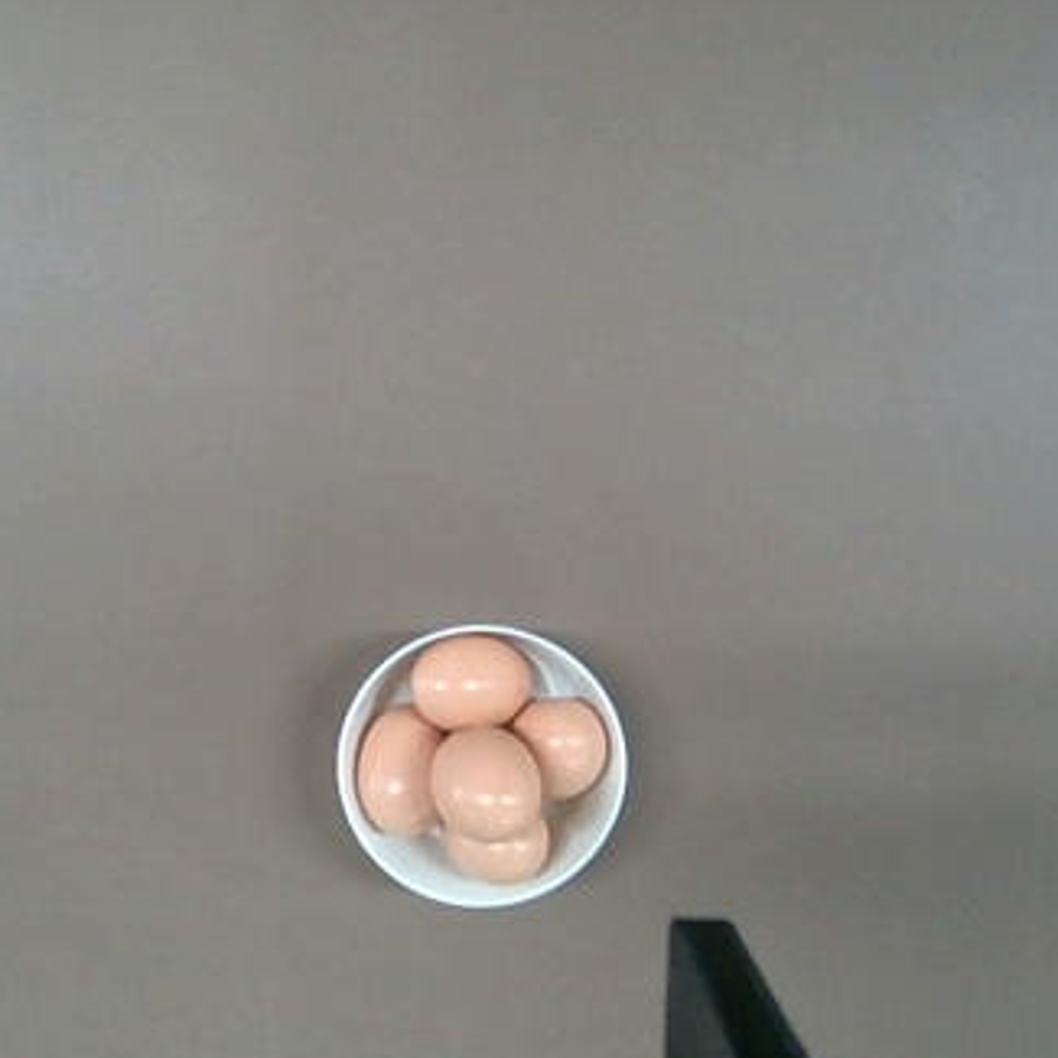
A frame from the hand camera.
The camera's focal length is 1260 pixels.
### Would the egg at <473, 675> make it through a 2 cm-wide passage? Answer in JSON.
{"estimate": false}

### From where this photo was taken, how far away is the egg at <473, 675>, in cm? Answer in JSON.
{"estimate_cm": 51.5}

### The bowl is how far from the camera, in cm? Answer in JSON.
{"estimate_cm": 52.9}

